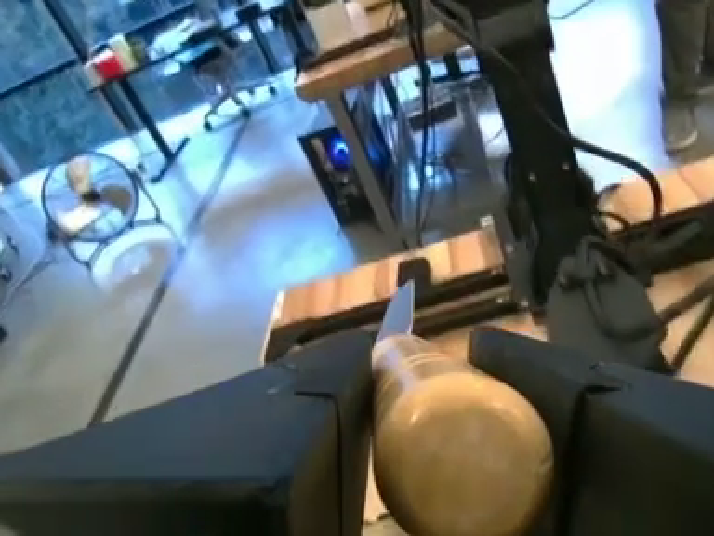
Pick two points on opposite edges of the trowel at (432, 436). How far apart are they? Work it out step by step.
Physical size ≈ 1.7 cm
Edges: (380, 488), (493, 378)
Apparent size = √((493 - 380)² + (488 - 378)²) = 158 px
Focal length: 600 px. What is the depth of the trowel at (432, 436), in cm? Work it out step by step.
Depth = focal length × physical size / apparent size = 600 × 1.7 / 158 = 6.5 cm
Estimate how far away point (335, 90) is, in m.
1.823
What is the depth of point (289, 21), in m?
3.853
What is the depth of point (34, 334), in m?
3.229
